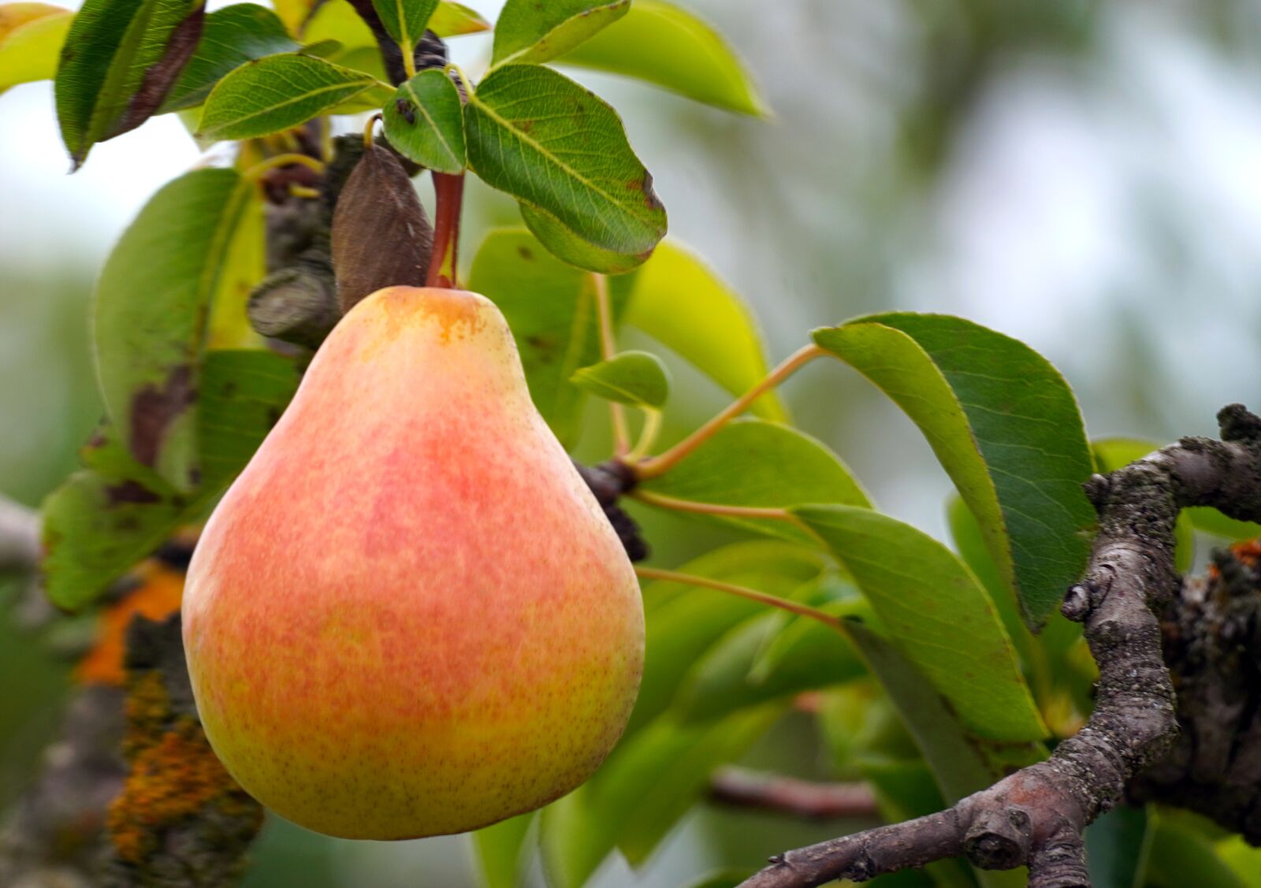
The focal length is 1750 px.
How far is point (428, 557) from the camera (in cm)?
25.2
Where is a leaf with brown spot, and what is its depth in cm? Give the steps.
Position in the image: (167, 316)
Edge pixels: (139, 459), (192, 172)
Size in the image = sqrt((192 - 139)^2 + (459 - 172)^2) = 292 px
Physical size: about 5.6 cm
Distance from the camera = focal length * physical size / size in the image = 1750 * 5.6 / 292 = 33.6 cm
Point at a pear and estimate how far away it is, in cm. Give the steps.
Position in the image: (410, 589)
Edge pixels: (403, 835), (422, 290)
Size in the image = sqrt((422 - 403)^2 + (835 - 290)^2) = 545 px
Physical size: about 8.0 cm
Distance from the camera = focal length * physical size / size in the image = 1750 * 8.0 / 545 = 25.7 cm
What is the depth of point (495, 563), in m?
0.255
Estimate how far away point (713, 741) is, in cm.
44.4
